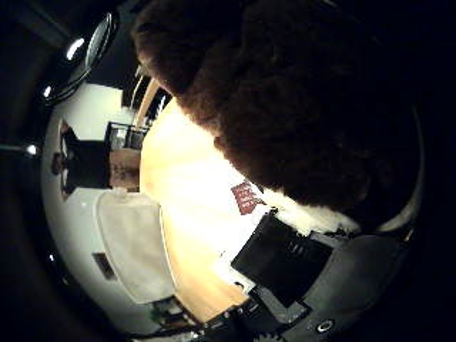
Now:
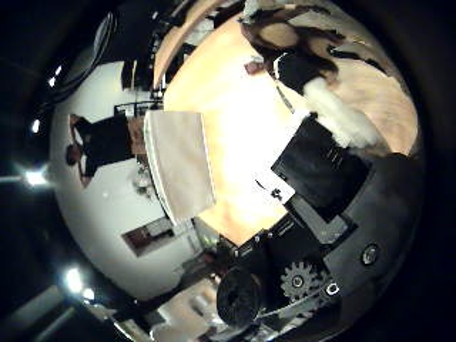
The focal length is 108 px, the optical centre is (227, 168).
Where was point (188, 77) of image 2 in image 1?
[157, 142]
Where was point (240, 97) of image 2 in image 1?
[196, 238]
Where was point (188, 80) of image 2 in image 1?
[156, 147]
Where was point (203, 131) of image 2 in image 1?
[161, 230]
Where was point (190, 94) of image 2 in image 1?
[155, 168]
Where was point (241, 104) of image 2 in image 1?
[197, 248]
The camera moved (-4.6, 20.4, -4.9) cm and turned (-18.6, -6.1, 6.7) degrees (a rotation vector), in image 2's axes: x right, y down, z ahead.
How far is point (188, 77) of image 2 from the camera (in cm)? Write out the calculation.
Same point in image 1: (157, 142)
Lens distortion: too large to triangulate
Depth ~ 32.0 cm
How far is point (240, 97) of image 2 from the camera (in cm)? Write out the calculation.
Same point in image 1: (196, 238)
Lens distortion: too large to triangulate
Depth ~ 20.4 cm
